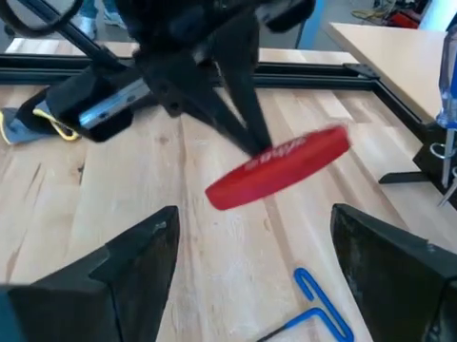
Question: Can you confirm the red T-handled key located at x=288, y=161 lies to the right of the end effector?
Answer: yep

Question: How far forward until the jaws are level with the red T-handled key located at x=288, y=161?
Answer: Roughly 41 millimeters ahead of the tips.

